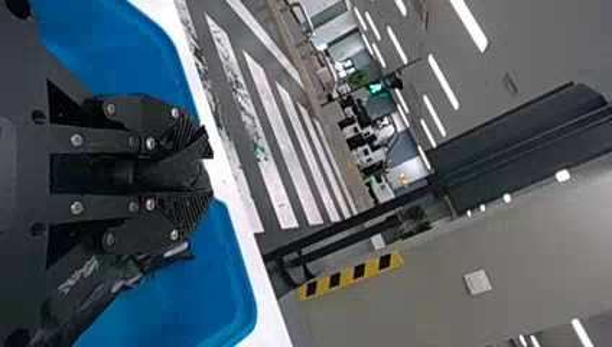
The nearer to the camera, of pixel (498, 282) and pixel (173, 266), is pixel (173, 266).
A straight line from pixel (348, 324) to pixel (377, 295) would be 0.29 metres long.
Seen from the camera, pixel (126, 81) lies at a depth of 0.32 metres.
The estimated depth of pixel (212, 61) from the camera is 2.55 metres.
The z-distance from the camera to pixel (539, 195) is 1.97 metres.
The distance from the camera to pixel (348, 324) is 2.13 metres.
